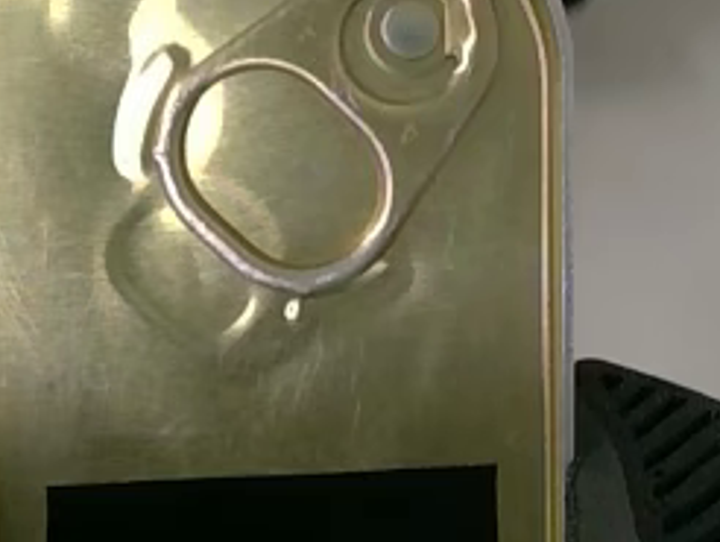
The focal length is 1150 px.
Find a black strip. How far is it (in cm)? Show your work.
Position in the image: (273, 528)
Endpoints: (48, 537), (496, 516)
Size in pixels = sqrt((496 - 48)**2 + (537 - 516)**2) = 448 px
Actual size ~ 4.0 cm
Distance from the camera = focal length * actual size / size in pixels = 1150 * 4.0 / 448 = 10.3 cm
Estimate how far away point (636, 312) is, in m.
0.27
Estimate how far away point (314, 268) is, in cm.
10.2
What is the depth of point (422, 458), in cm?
10.4
